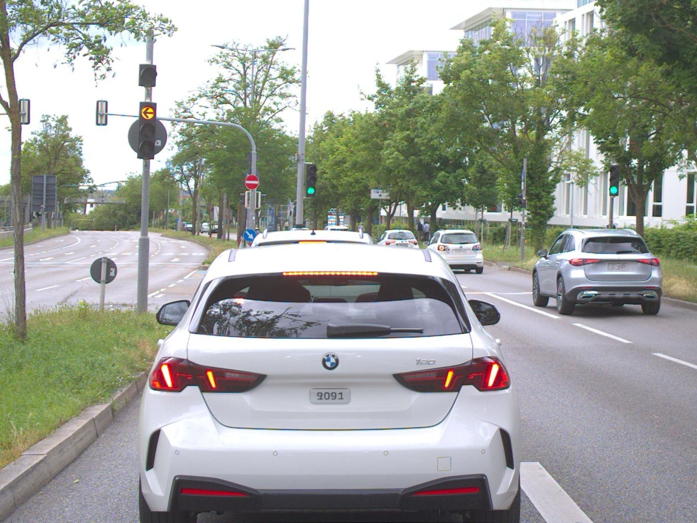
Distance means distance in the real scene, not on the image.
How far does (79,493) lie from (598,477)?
330 centimetres

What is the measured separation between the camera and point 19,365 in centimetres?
1408

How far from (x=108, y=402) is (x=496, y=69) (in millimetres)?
51265

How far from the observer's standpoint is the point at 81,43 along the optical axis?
1652 centimetres

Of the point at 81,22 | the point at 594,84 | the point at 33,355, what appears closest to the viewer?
the point at 33,355

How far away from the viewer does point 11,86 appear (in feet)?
52.0

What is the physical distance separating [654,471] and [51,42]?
28.5 ft

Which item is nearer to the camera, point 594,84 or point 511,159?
point 594,84

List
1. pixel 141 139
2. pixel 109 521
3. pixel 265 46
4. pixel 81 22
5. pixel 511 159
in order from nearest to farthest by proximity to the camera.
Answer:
pixel 109 521 → pixel 81 22 → pixel 141 139 → pixel 511 159 → pixel 265 46

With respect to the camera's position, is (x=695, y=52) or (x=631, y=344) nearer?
(x=631, y=344)

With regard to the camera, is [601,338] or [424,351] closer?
[424,351]

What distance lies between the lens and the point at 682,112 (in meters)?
40.6

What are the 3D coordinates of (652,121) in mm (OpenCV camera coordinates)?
(7836, -3578, 38352)

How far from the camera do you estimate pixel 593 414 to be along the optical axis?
13002 mm

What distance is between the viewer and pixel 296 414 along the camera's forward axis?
21.6 ft

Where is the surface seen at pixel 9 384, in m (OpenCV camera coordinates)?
(-2.85, 1.02, 12.56)

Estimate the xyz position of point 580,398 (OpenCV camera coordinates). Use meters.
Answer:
(2.21, 1.29, 14.19)

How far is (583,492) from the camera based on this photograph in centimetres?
901

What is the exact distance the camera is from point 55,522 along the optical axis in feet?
26.0

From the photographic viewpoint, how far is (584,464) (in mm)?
10225

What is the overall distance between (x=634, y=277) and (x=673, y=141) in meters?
15.0

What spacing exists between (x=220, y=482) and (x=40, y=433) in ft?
12.0

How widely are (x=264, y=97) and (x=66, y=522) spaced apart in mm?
66268
